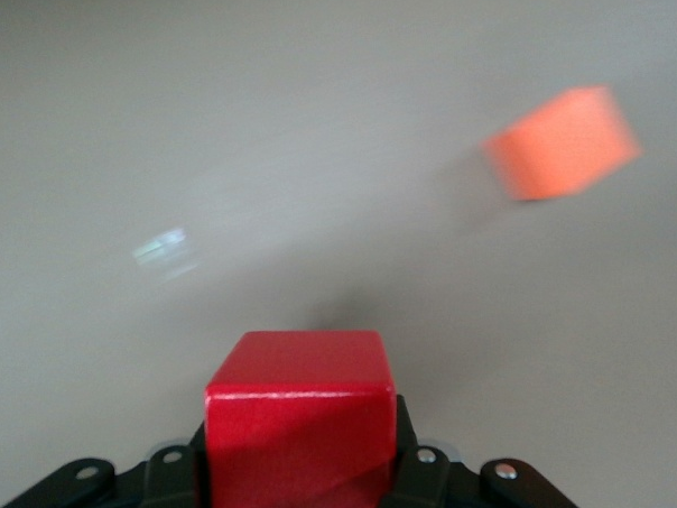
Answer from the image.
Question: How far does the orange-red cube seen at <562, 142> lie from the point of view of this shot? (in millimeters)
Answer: 258mm.

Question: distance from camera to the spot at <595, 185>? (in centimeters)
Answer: 30.9cm.

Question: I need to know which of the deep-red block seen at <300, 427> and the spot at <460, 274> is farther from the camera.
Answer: The spot at <460, 274>.

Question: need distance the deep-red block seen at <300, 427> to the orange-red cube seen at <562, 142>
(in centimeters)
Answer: 23.1cm.

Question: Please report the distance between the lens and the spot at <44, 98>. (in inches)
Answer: 10.8in.

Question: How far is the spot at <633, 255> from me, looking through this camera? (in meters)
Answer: 0.313m.

